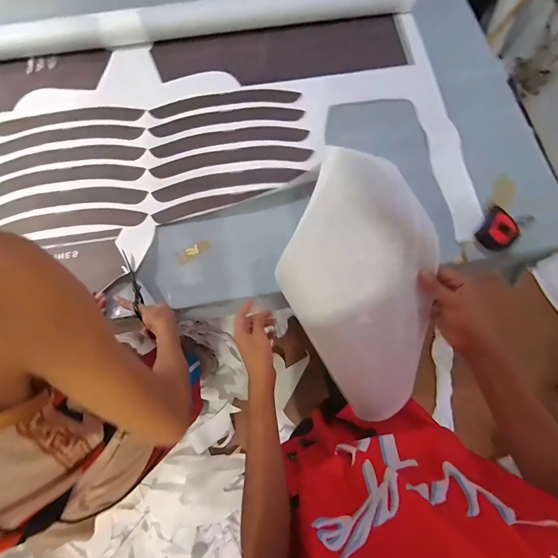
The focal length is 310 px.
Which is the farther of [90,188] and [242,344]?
[90,188]

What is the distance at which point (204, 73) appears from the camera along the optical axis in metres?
0.952

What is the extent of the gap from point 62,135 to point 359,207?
3.221ft

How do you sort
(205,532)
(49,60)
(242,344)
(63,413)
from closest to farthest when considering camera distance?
1. (63,413)
2. (242,344)
3. (49,60)
4. (205,532)

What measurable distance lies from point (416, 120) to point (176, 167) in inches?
26.01

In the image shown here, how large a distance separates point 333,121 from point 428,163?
294 mm

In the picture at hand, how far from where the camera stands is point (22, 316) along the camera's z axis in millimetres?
249

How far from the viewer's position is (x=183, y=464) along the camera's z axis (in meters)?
1.239

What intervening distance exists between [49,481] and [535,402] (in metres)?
0.585

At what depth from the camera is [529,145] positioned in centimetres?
105.3

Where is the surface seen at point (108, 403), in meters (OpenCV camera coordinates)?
(-0.173, 0.126, 0.314)

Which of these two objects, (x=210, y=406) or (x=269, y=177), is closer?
(x=269, y=177)

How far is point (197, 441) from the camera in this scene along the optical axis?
4.126ft

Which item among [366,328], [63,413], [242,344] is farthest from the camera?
[242,344]

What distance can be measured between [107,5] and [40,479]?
1.559m

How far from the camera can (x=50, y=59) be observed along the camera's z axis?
1001 millimetres

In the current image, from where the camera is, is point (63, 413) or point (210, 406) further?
point (210, 406)

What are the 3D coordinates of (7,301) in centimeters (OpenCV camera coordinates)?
(-21.1, 1.7, 24.1)

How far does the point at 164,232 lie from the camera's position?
31.88 inches

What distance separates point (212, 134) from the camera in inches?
36.06

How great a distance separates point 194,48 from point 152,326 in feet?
3.101

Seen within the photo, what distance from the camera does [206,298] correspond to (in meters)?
0.772

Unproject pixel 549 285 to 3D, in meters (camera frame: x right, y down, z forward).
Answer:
(1.176, 0.027, 1.348)
